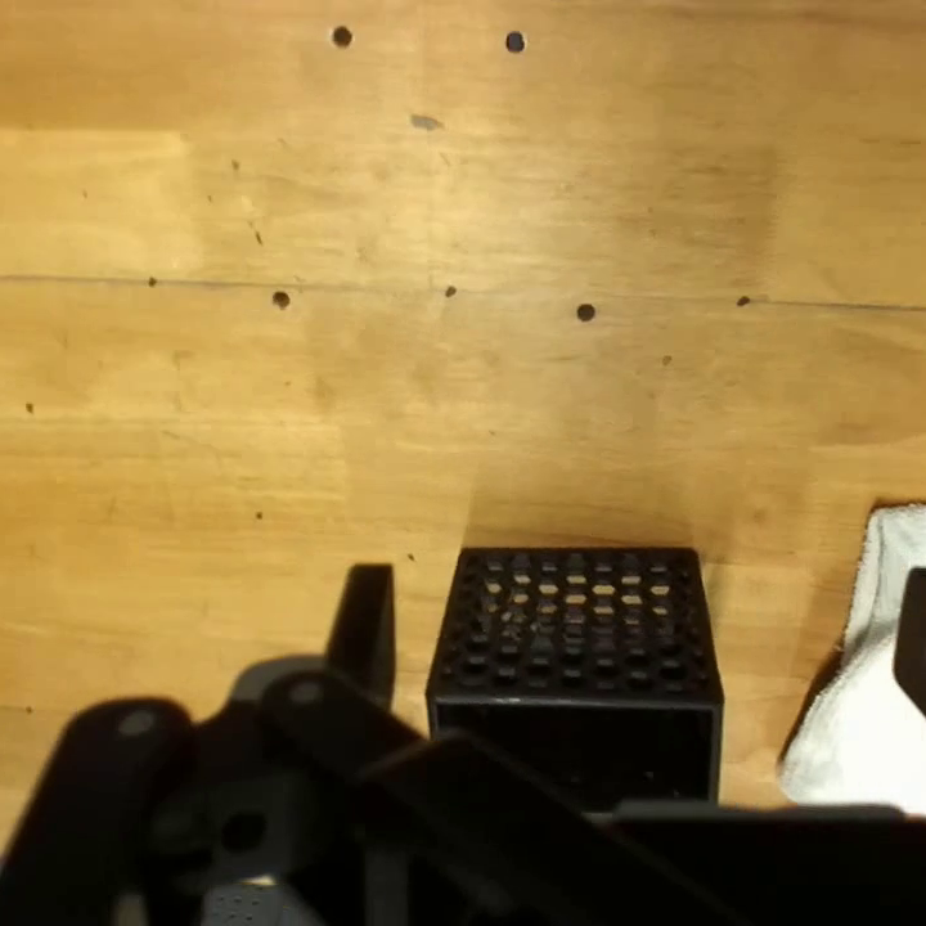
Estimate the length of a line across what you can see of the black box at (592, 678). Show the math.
Physical size ≈ 13.5 cm
Endpoints: (428, 680), (718, 678)
Size in the image = √((718 − 428)² + (680 − 678)²) = 290 px
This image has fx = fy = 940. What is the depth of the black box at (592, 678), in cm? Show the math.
Depth = focal length × physical size / size in the image = 940 × 13.5 / 290 = 43.8 cm
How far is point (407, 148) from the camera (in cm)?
46.2
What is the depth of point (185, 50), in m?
0.455
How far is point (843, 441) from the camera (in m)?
0.499
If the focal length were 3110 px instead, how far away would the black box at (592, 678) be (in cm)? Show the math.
Depth = focal length × physical size / size in the image = 3110 × 13.5 / 290 = 144.8 cm
